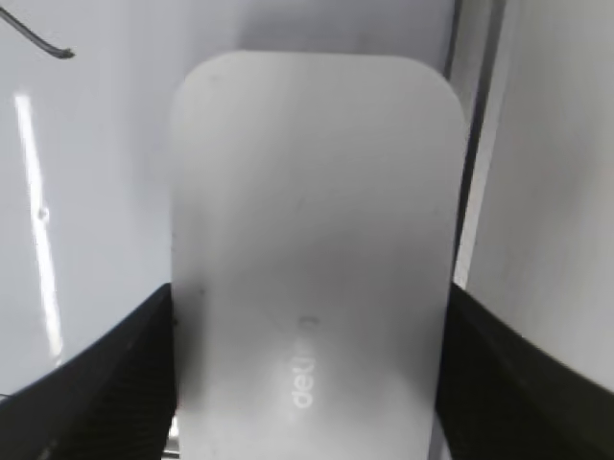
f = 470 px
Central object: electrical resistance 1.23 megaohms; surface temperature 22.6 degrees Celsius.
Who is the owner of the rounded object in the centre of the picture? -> The owner of the object cannot be determined from the photo.
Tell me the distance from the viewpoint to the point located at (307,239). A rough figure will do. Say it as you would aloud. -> four inches
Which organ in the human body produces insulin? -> Insulin is produced by the pancreas.
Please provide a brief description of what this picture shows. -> The picture shows a grey, rounded rectangular object bearing the lettering "deli" between two dark gripper fingers, with pale surfaces behind it.
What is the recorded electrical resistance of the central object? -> The recorded electrical resistance of the central object is 1.23 megaohms.
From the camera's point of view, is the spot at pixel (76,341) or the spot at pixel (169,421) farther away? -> the spot at pixel (76,341)
